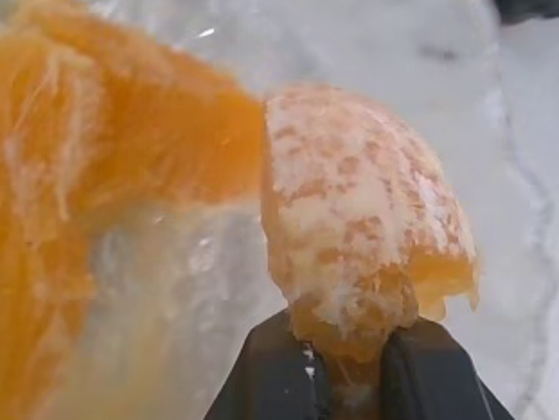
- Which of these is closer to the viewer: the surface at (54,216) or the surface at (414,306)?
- The surface at (414,306).
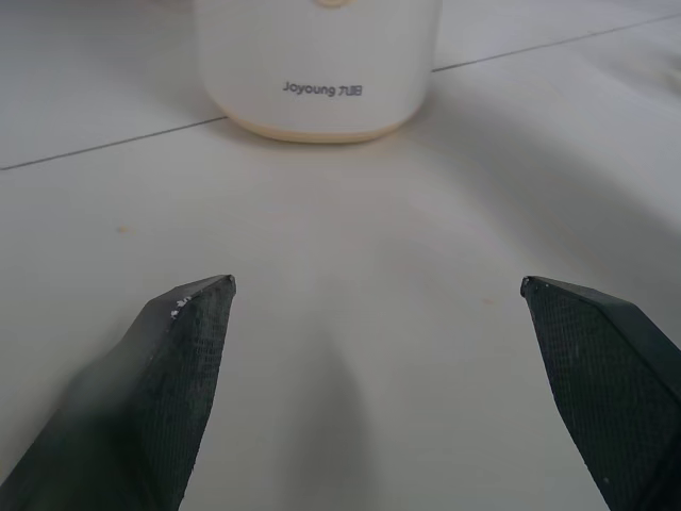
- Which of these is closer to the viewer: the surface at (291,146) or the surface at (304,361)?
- The surface at (304,361).
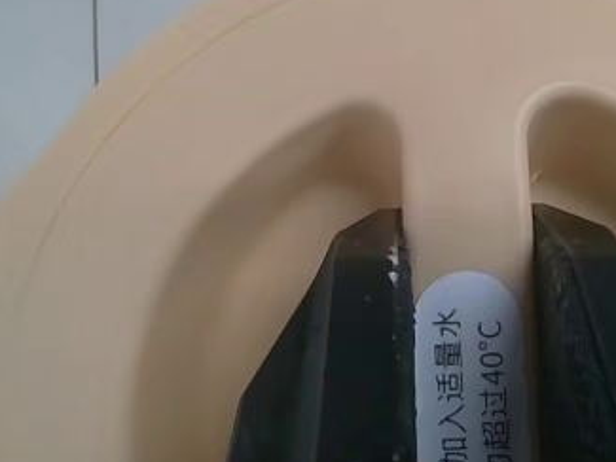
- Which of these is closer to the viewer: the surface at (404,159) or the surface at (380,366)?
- The surface at (380,366).
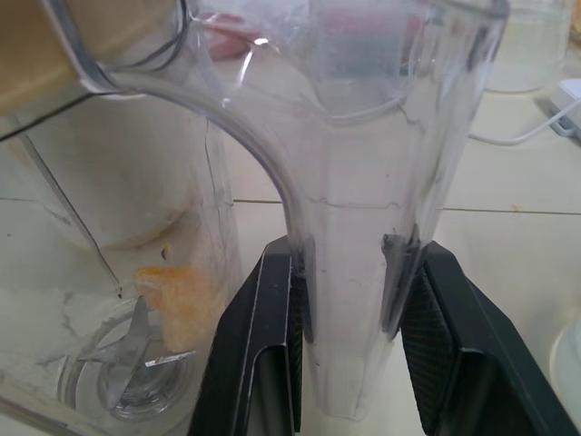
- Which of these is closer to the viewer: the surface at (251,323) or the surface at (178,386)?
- The surface at (251,323).
